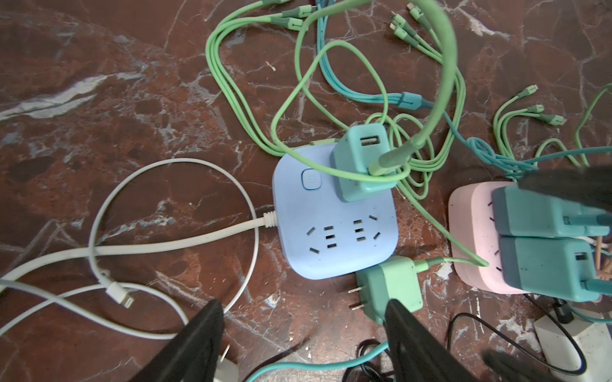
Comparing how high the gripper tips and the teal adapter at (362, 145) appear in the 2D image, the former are lower.
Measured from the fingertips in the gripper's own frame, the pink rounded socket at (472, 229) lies 6.2 inches right, 1.2 inches down and 3.8 inches forward.
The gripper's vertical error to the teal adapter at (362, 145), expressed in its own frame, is 2.0 inches up.
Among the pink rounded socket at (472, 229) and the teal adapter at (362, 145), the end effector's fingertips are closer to the teal adapter.
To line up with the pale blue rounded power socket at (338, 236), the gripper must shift right.
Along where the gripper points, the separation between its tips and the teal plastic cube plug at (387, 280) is 2.5 inches.
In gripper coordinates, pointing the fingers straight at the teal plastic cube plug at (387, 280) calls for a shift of 2.7 inches right and 2.0 inches down.
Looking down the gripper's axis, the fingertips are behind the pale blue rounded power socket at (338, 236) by 2.9 inches.
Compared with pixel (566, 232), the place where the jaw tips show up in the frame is lower.
